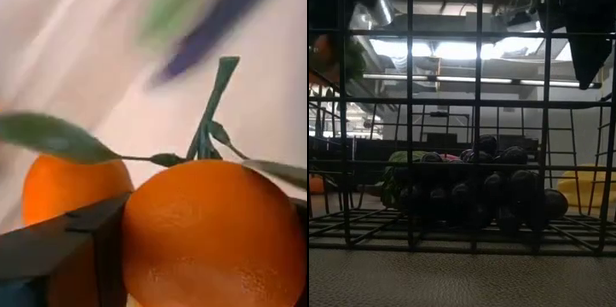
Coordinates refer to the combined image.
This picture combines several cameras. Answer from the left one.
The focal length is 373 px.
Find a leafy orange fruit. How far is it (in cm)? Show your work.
Position in the image: (214, 247)
Edge pixels: (123, 249), (305, 249)
Apparent size = 305 - 123 = 182 px
True size ≈ 4.0 cm
Depth = focal length · true size / apparent size = 373 · 4.0 / 182 = 8.2 cm
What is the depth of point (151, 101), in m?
0.32
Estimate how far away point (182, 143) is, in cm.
31.9
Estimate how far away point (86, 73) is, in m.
0.33
